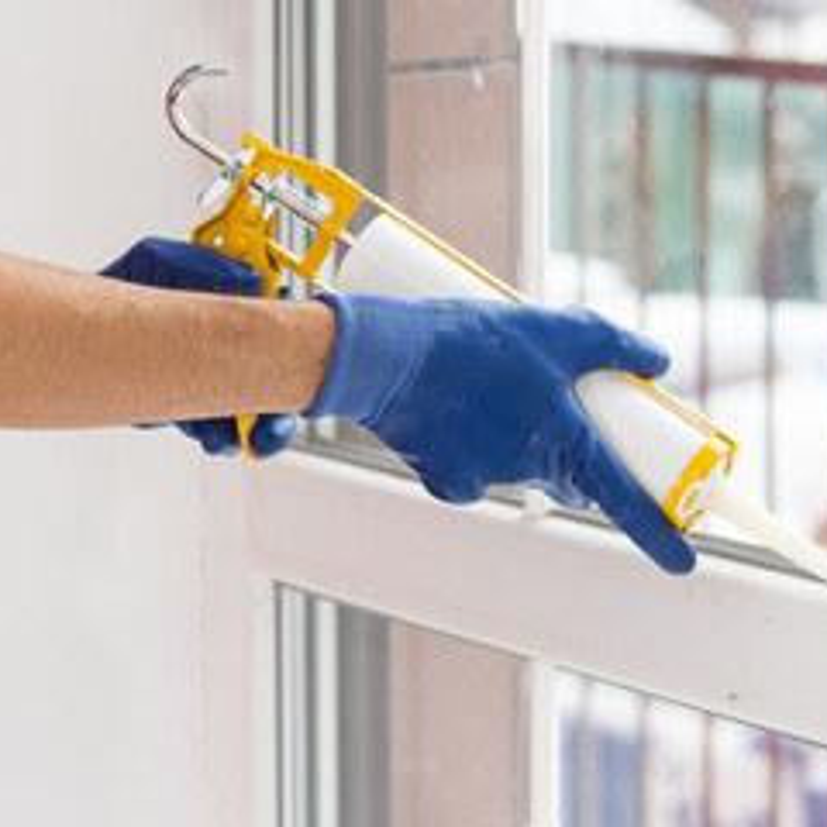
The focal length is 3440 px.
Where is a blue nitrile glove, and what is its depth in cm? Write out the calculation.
Location: (494, 401)
Opposite edges: (322, 298), (694, 553)
Size in pixels = √((694 - 322)² + (553 - 298)²) = 451 px
Real size ≈ 21.1 cm
Depth = focal length · real size / size in pixels = 3440 · 21.1 / 451 = 160.9 cm
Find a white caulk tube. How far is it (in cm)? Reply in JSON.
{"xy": [608, 401], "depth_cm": 161.6}
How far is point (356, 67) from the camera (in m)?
2.093
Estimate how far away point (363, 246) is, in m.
1.678
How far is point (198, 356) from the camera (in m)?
1.534
